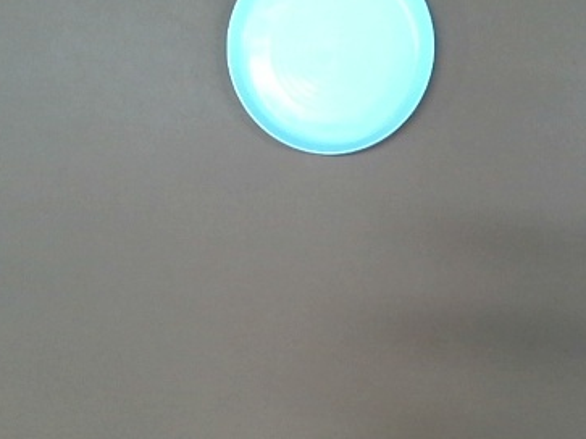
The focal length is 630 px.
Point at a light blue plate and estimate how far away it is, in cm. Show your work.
Pixel: (328, 34)
Edges: (228, 46), (433, 46)
Size in pixels = 433 − 228 = 205 px
True size ≈ 18.3 cm
Depth = focal length × true size ÷ size in pixels = 630 × 18.3 ÷ 205 = 56.2 cm
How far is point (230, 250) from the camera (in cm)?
60.9
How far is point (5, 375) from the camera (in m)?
0.641
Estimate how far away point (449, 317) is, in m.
0.612
